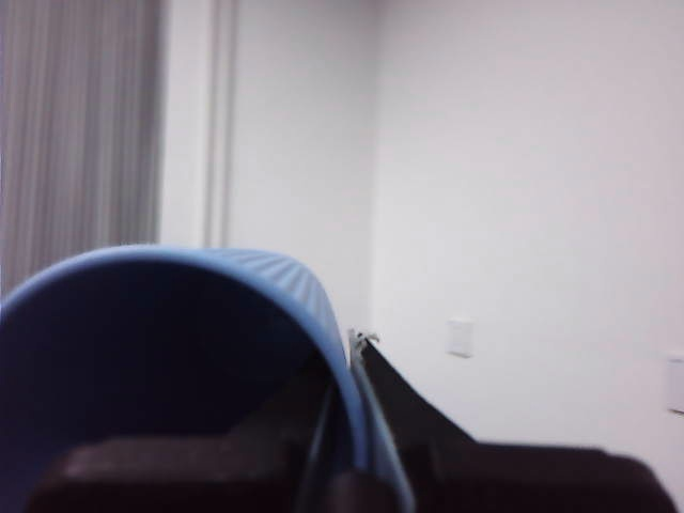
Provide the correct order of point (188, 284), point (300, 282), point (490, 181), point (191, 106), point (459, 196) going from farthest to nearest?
point (191, 106)
point (459, 196)
point (490, 181)
point (188, 284)
point (300, 282)

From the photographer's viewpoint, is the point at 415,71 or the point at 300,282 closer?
the point at 300,282

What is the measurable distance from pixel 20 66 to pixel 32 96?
8.8 cm

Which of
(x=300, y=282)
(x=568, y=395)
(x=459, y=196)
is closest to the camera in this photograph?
(x=300, y=282)

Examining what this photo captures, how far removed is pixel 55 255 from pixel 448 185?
113.7 cm

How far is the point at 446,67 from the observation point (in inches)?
51.47

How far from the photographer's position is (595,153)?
0.950m

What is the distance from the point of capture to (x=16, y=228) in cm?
137.2

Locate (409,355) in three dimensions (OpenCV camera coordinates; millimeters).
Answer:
(171, 289, 1384)

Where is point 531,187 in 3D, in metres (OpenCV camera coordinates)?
(0.400, -0.149, 1.067)

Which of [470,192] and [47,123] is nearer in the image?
[470,192]

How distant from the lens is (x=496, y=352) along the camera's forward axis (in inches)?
44.41

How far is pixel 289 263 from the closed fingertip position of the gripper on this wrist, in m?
0.050

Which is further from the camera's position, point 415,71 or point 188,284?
point 415,71

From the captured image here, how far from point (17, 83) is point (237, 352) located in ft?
5.153

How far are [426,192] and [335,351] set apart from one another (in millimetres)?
1286

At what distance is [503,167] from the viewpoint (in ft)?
3.716

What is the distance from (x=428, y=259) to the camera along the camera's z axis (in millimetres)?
1333

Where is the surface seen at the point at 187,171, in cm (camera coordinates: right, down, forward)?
(-46.0, -23.6, 136.5)

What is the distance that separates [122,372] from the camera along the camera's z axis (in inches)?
5.71

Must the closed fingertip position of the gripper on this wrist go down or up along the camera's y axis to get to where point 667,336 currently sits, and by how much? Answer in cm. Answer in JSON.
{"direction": "down", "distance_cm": 11.1}

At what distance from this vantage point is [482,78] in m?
1.200

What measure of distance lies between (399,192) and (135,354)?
4.375 ft

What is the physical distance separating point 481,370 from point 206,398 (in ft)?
3.538

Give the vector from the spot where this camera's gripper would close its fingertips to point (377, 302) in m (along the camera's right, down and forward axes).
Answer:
(0.086, 0.125, 1.379)

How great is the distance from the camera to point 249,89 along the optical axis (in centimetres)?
139.1

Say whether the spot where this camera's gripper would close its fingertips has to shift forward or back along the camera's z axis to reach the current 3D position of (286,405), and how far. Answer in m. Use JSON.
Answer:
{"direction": "back", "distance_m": 0.043}
